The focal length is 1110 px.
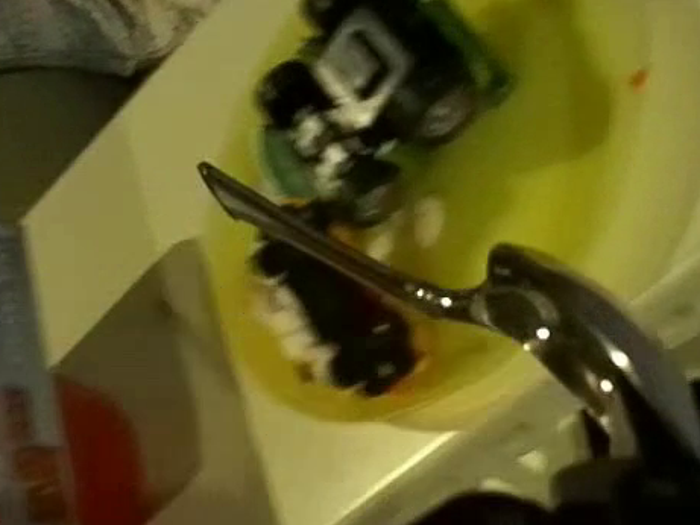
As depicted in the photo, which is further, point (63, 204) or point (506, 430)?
point (63, 204)

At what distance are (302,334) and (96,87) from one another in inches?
70.39

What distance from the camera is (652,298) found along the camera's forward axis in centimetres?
32.2

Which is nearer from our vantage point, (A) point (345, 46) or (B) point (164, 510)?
(A) point (345, 46)

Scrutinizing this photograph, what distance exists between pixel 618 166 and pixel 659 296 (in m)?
0.042

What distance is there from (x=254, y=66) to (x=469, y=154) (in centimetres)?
14.6

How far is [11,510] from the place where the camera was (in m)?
0.389

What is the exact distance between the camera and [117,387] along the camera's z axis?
49.7cm

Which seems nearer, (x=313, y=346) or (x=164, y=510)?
(x=313, y=346)

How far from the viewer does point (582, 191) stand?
33.8 cm

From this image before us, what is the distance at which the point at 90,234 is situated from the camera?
0.542m

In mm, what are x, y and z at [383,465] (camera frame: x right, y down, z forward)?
(12, 70, 384)

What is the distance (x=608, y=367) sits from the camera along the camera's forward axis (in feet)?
0.505

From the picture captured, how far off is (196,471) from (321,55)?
0.181m

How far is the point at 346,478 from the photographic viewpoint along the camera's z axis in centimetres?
39.2

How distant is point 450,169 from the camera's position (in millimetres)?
368

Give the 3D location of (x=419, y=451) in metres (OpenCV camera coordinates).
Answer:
(0.024, 0.065, 0.377)
